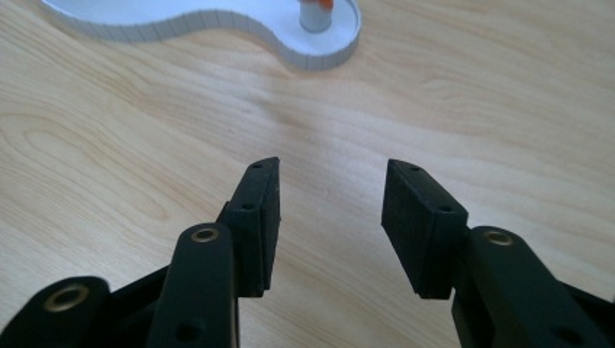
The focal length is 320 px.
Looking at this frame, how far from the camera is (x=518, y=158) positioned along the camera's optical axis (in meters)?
0.189

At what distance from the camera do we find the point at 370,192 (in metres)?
0.180

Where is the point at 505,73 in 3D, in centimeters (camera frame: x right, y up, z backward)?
(13.2, 6.8, -20.7)

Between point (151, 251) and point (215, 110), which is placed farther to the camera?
point (215, 110)

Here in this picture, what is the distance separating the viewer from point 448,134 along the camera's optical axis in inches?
7.59

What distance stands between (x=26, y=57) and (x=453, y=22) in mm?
286

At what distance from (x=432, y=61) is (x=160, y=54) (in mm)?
180

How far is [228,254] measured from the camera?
67mm

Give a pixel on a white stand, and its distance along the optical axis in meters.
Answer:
(218,22), 0.208 meters

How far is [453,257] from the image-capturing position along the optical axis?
0.259ft

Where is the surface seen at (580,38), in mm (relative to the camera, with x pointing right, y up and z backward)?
(192, 95, -218)

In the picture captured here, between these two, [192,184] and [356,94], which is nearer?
[192,184]

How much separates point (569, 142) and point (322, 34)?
0.167 m

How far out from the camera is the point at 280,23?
19.8 cm

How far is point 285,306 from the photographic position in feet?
0.526

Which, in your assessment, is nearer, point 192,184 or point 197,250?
point 197,250

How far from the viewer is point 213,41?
0.209m

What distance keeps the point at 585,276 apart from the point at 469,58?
0.476 feet
